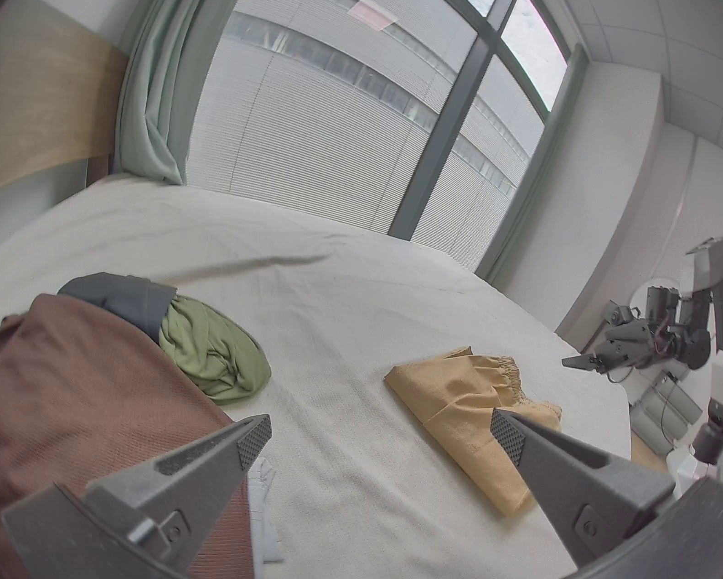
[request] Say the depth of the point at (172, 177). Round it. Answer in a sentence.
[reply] The camera sees the point at (172, 177) at a depth of 74 cm.
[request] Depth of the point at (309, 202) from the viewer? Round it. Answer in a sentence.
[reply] The image puts the point at (309, 202) at a depth of 121 cm.
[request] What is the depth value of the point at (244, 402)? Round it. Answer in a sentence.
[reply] In this image, the depth of the point at (244, 402) is roughly 21 cm.
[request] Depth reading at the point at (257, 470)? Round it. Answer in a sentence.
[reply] The range from the camera to the point at (257, 470) is 15 cm.
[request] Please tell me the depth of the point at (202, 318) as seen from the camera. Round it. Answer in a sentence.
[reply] From the lens, the point at (202, 318) is about 23 cm away.
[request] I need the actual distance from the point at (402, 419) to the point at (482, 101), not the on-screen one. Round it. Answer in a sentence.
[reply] Between the point at (402, 419) and the point at (482, 101), the distance is 191 cm.
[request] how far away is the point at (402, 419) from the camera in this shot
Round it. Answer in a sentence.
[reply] Looking through the camera, the point at (402, 419) is about 26 cm away.
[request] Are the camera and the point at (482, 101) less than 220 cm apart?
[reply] Yes
